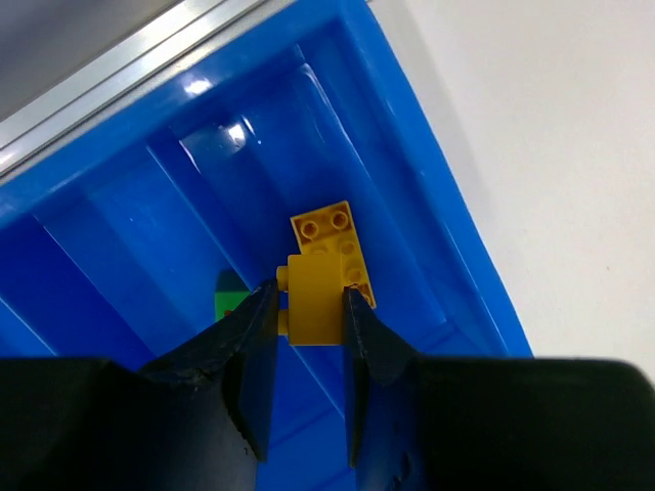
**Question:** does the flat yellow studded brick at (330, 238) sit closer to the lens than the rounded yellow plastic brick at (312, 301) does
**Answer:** No

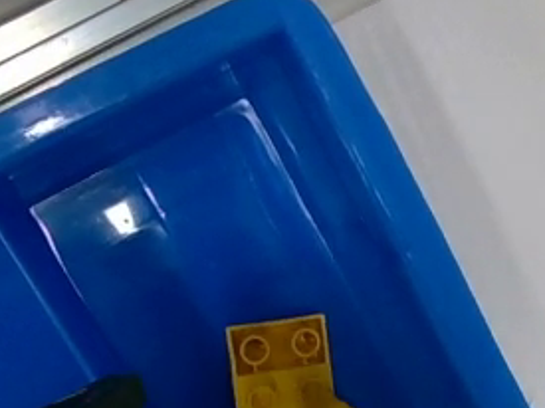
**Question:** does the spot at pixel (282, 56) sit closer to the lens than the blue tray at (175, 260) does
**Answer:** Yes

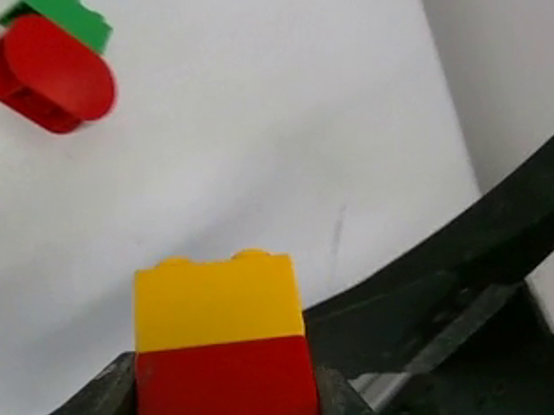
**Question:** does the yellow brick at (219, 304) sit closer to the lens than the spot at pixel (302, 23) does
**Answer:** Yes

